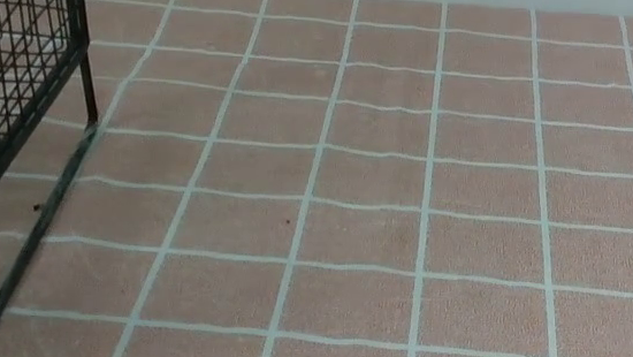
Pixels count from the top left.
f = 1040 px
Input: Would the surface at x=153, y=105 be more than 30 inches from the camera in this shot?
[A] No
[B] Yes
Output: A
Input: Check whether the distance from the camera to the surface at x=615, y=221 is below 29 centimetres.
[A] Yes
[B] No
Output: B
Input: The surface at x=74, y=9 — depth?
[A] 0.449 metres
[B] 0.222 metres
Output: A
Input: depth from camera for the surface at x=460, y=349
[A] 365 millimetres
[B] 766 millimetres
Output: A
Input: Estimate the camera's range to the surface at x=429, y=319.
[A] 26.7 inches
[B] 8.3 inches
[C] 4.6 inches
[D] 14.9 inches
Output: D
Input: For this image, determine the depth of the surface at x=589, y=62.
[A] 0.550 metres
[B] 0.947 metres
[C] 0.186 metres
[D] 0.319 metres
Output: A
